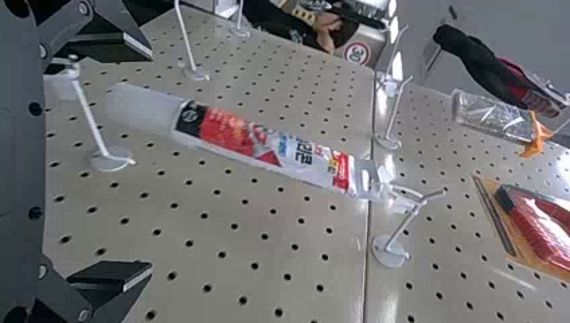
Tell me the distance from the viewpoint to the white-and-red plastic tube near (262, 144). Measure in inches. 8.2
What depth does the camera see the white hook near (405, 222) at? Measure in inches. 9.6
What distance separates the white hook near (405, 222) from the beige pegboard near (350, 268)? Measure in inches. 2.6
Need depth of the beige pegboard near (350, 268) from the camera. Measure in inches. 10.4
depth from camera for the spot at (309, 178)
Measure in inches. 8.4
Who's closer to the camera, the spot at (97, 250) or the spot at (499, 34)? spot at (97, 250)
